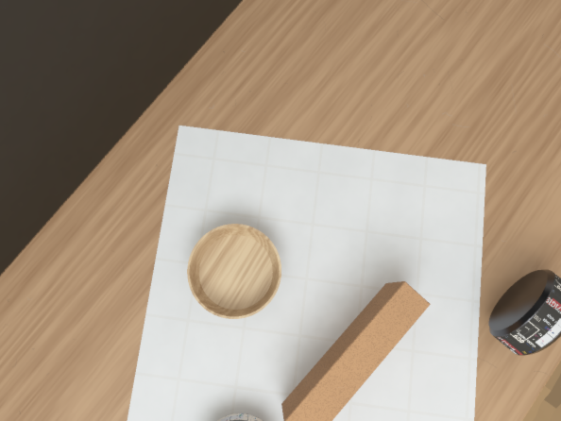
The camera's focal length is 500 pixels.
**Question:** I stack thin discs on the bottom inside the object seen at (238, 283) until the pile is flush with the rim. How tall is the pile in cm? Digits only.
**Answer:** 3

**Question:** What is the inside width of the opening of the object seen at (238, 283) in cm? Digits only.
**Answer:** 9

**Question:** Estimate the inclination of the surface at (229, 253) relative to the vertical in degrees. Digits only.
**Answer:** 90

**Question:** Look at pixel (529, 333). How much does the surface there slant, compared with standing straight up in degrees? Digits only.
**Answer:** 49

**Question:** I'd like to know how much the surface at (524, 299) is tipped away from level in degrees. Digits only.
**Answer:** 90

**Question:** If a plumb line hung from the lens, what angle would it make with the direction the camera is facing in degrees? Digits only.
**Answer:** 10

